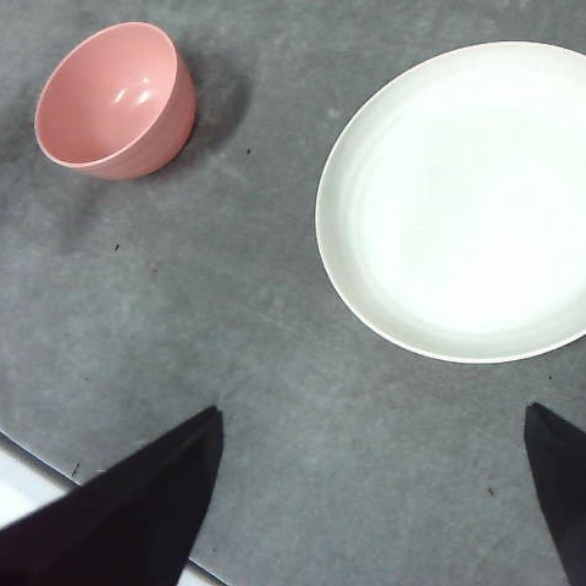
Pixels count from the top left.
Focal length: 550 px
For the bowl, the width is 118 millimeters.
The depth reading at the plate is 337 millimeters.
